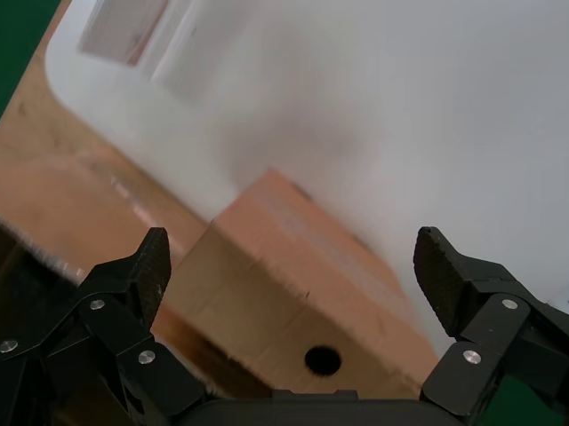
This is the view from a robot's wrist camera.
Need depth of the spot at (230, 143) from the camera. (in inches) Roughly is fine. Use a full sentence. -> The depth of the spot at (230, 143) is 16 inches.
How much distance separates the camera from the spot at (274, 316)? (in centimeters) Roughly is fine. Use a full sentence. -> The camera is separated from the spot at (274, 316) by 19 centimeters.
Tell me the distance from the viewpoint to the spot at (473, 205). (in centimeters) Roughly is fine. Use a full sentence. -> The spot at (473, 205) sits 42 centimeters from the camera.
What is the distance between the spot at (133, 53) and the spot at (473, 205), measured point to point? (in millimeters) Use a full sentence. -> The segment joining the spot at (133, 53) and the spot at (473, 205) has a length of 377 millimeters.
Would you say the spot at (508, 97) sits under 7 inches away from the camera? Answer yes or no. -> No.
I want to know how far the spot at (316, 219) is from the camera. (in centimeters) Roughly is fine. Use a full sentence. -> In camera coordinates, the spot at (316, 219) has a depth of 37 centimeters.
